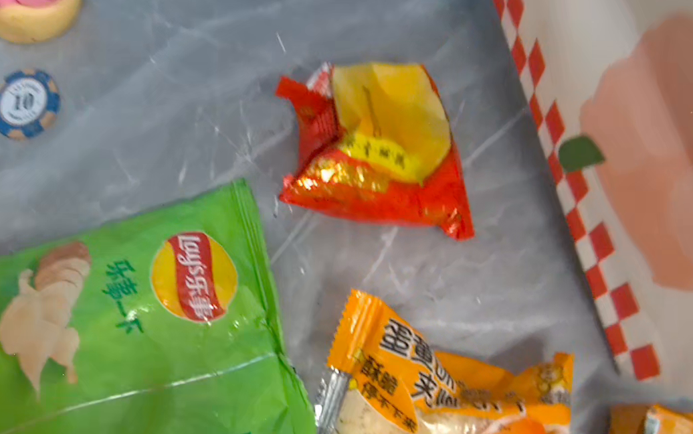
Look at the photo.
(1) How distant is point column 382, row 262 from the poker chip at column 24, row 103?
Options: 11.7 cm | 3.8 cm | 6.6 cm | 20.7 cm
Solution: 20.7 cm
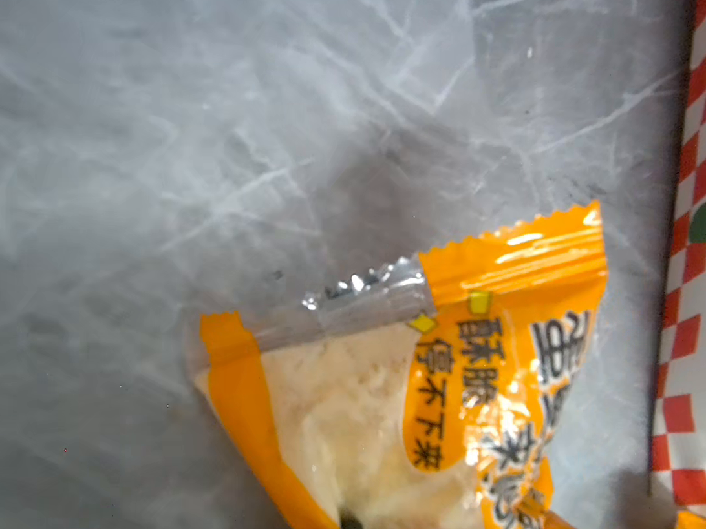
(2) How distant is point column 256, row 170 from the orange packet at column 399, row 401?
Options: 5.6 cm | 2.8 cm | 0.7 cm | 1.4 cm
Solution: 5.6 cm
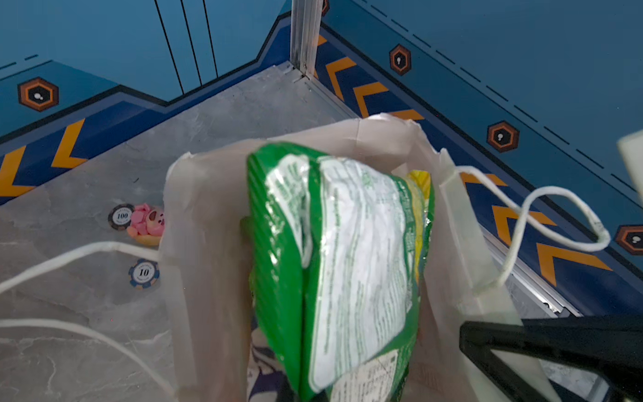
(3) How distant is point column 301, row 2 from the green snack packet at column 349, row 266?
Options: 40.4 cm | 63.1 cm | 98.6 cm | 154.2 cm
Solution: 63.1 cm
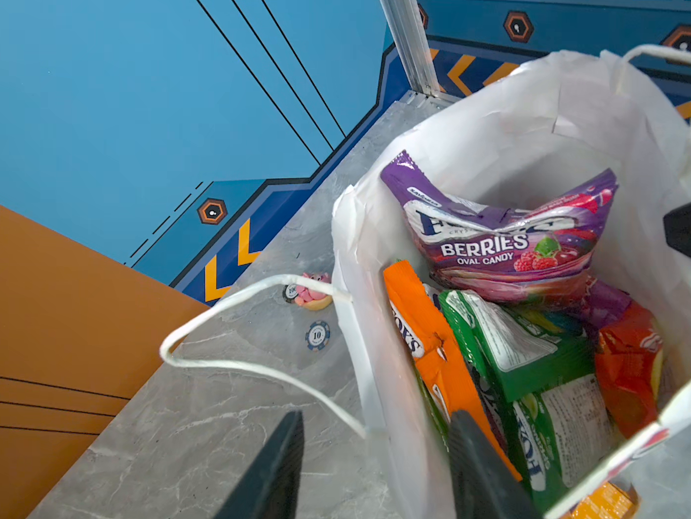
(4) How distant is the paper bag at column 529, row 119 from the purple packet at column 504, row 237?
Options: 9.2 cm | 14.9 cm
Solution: 9.2 cm
